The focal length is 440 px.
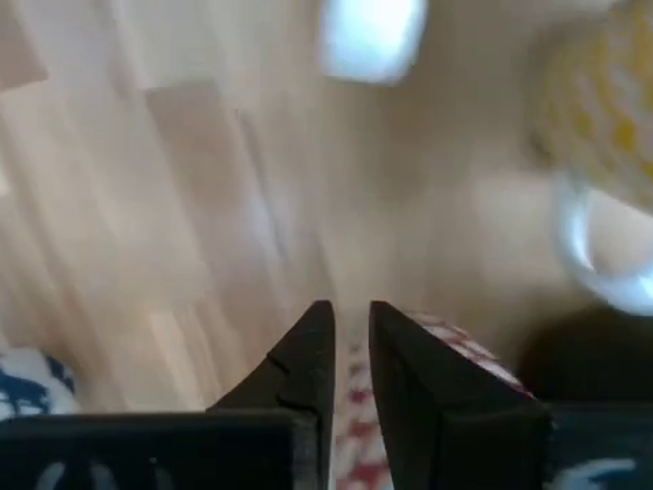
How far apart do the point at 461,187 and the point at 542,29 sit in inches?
2.75

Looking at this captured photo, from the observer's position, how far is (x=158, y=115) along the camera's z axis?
0.742ft

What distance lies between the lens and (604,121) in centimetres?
13.2

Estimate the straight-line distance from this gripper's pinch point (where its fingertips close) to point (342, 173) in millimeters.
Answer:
100

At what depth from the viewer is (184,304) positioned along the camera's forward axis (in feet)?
0.85

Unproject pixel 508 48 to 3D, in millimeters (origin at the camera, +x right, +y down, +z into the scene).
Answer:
(74, -81, 183)

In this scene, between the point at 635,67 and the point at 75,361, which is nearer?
the point at 635,67

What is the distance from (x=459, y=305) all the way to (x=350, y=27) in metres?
0.16

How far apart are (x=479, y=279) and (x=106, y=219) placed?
0.657 ft

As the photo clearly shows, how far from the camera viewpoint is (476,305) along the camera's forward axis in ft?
0.72

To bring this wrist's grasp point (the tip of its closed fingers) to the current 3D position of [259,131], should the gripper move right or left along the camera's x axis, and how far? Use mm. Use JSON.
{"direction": "left", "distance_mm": 42}

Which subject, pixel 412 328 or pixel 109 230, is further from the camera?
pixel 109 230

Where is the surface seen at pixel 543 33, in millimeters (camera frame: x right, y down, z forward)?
(88, -86, 182)

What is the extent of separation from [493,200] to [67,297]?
0.24 meters

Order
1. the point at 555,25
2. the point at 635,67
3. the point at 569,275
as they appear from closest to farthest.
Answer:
the point at 635,67, the point at 555,25, the point at 569,275

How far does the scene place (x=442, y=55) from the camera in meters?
0.18

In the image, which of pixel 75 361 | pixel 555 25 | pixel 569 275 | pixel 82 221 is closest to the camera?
pixel 555 25

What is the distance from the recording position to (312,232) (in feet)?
0.82

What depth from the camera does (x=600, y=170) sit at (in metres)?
0.14

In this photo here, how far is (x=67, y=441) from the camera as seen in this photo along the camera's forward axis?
0.112ft

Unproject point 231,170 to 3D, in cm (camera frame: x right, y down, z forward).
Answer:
(-5.1, -4.0, 23.7)

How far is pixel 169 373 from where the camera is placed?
274 mm

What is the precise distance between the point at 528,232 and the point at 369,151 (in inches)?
3.31

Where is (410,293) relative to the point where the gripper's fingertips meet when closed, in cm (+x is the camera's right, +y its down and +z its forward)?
(3.3, 0.4, 10.6)

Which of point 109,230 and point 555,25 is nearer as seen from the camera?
point 555,25

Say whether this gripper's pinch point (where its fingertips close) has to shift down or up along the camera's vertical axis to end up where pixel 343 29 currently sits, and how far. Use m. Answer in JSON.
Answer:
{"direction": "up", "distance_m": 0.064}

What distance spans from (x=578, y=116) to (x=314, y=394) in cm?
13.5
